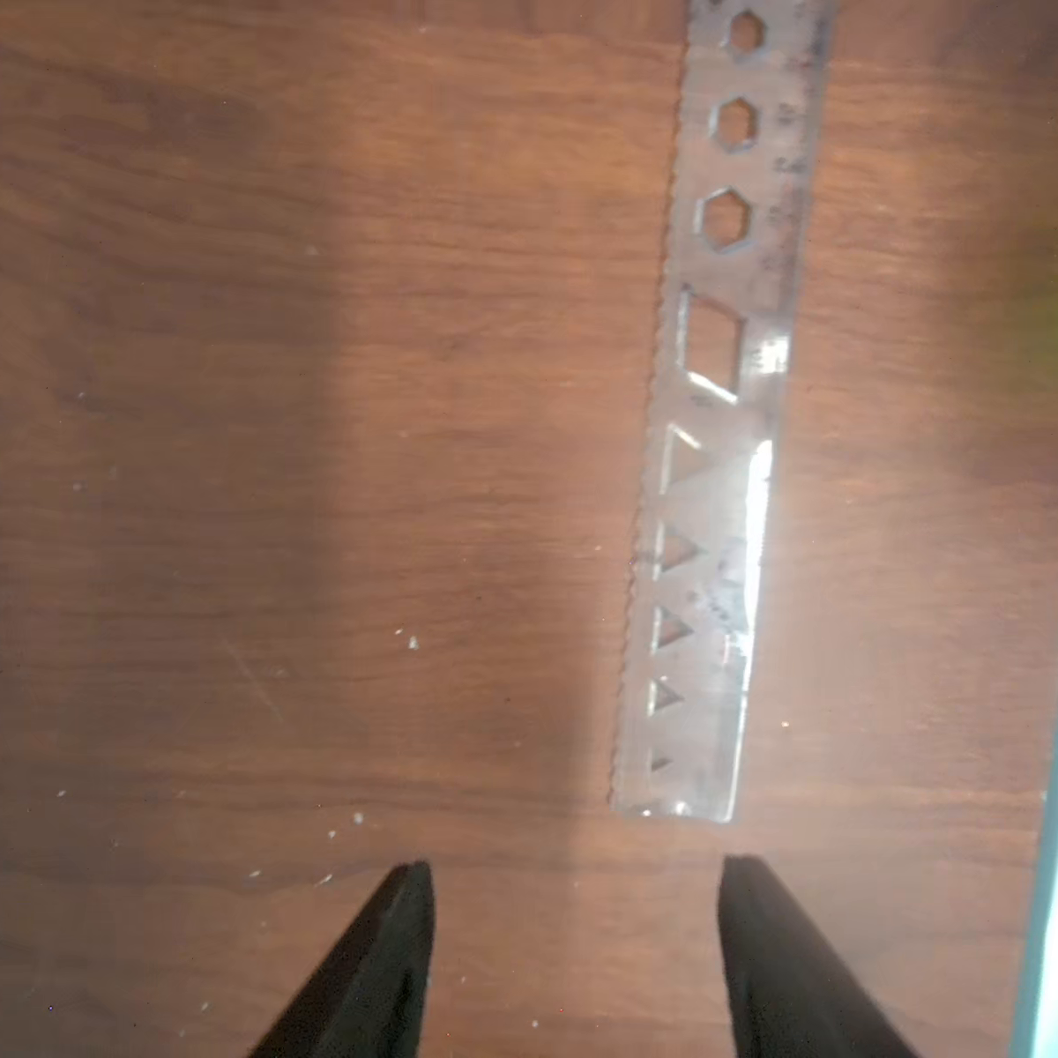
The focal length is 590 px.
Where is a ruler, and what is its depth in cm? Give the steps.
Location: (711, 457)
Edges: (650, 399), (781, 412)
Apparent size = sqrt((781 - 650)^2 + (412 - 399)^2) = 132 px
True size: about 3.2 cm
Distance = focal length * true size / apparent size = 590 * 3.2 / 132 = 14.3 cm
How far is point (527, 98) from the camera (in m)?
0.135
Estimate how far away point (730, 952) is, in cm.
8.9
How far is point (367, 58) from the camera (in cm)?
13.3
